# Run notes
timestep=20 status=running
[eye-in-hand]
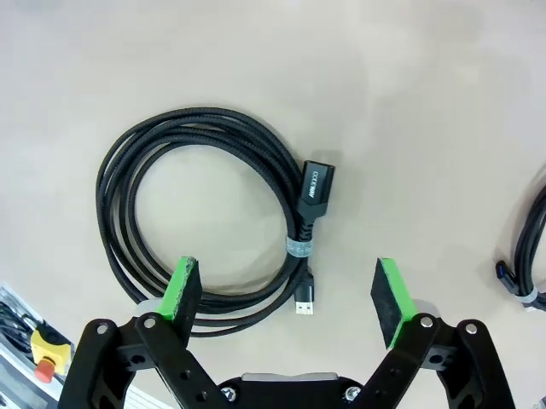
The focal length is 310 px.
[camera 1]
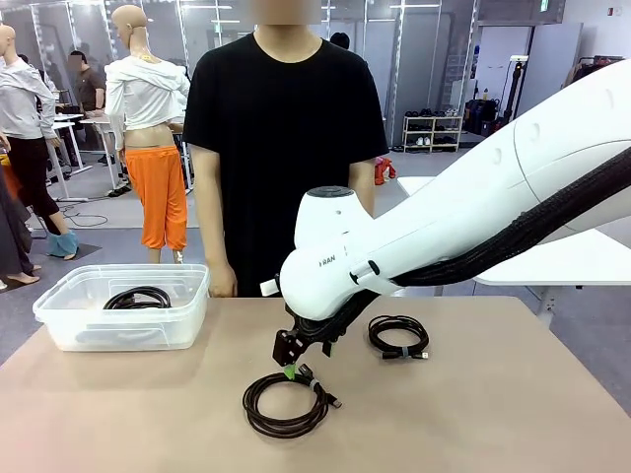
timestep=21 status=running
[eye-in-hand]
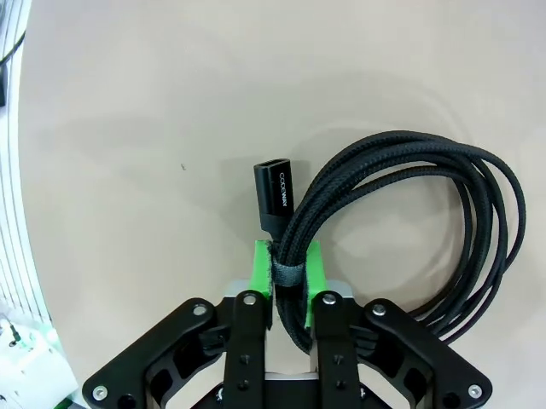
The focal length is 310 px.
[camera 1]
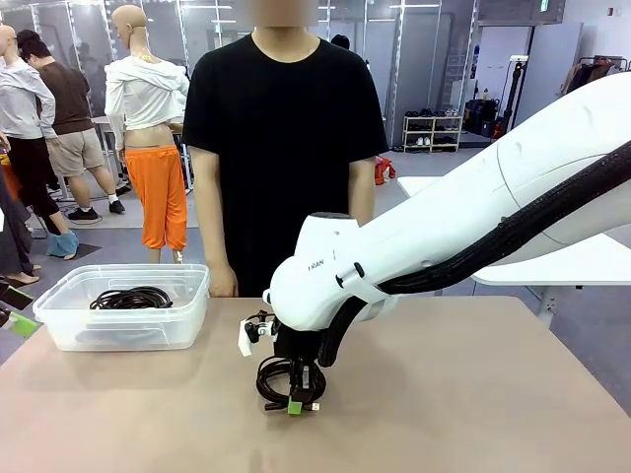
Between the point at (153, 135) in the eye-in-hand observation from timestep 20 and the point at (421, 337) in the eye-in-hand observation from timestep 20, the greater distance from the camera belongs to the point at (153, 135) in the eye-in-hand observation from timestep 20.
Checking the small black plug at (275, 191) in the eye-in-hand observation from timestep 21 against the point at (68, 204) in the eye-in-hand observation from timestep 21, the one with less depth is the small black plug at (275, 191) in the eye-in-hand observation from timestep 21.
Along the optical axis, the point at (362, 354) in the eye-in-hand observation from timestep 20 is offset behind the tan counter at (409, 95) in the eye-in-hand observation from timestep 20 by 7.7 centimetres.
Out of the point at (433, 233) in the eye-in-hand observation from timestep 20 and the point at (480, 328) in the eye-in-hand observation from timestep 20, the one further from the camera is the point at (433, 233) in the eye-in-hand observation from timestep 20.
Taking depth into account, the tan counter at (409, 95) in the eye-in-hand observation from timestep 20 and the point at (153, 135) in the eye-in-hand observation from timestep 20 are 15.9 centimetres apart.
